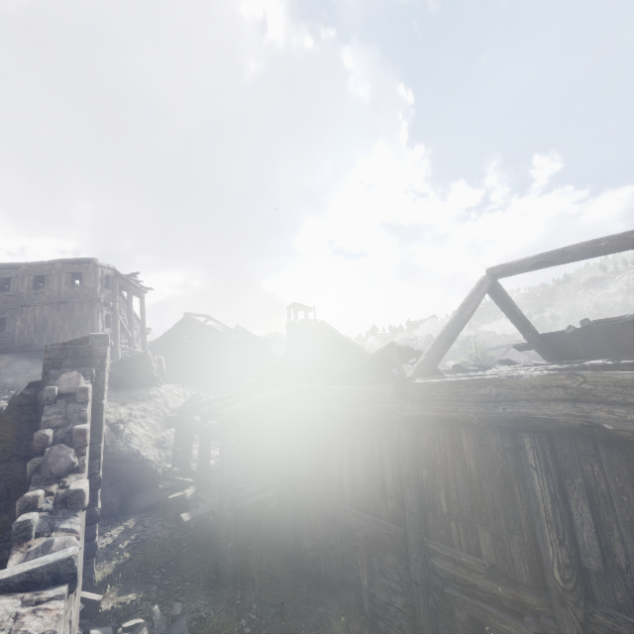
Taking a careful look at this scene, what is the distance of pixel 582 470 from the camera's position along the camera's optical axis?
4.24m

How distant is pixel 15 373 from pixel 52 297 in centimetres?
522

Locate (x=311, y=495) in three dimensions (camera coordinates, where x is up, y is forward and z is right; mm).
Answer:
(-5077, 9000, -155)

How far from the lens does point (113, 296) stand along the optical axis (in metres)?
23.2

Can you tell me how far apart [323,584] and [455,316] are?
25.9 ft

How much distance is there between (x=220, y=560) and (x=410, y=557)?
5315 millimetres

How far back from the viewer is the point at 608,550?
397 cm

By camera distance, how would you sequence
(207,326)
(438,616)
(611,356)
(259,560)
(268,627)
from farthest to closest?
(207,326), (611,356), (259,560), (268,627), (438,616)

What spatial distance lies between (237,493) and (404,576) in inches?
215

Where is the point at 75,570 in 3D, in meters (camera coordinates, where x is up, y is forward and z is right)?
(-2.89, 3.62, -2.75)

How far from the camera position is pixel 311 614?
23.7 feet

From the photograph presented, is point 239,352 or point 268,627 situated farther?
point 239,352

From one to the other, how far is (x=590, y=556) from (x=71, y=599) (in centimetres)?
646

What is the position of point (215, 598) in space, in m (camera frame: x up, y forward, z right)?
(-6.94, 7.80, -2.50)

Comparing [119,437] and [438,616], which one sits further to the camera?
[119,437]

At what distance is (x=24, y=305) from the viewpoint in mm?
20438

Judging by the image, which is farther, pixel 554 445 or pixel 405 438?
pixel 405 438

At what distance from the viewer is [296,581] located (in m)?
8.30

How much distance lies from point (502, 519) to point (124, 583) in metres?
9.58

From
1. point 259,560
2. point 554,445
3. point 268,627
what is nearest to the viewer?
point 554,445

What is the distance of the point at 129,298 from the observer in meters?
25.5

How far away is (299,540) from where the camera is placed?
30.9 ft

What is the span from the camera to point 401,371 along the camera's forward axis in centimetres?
806
